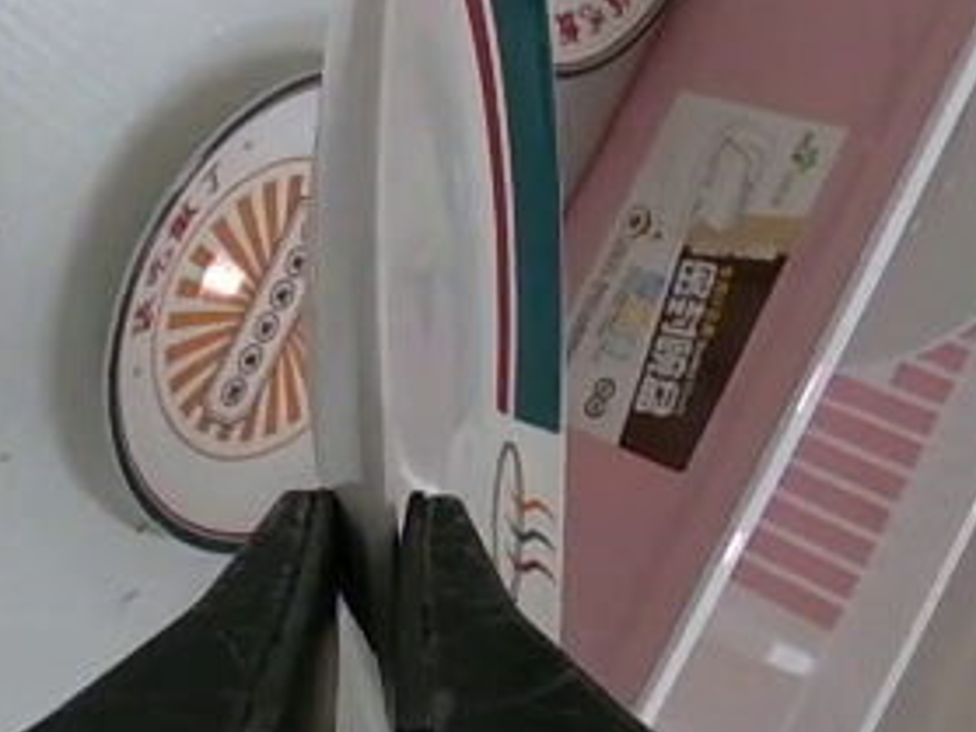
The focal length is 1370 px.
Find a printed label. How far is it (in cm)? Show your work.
Pixel: (704, 243)
Endpoints: (607, 439), (764, 114)
Apparent size = √((764 - 607)² + (439 - 114)²) = 361 px
True size ≈ 14.6 cm
Depth = focal length · true size / apparent size = 1370 · 14.6 / 361 = 55.4 cm
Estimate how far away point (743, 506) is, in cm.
49.2
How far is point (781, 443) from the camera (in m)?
0.492
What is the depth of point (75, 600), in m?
0.465
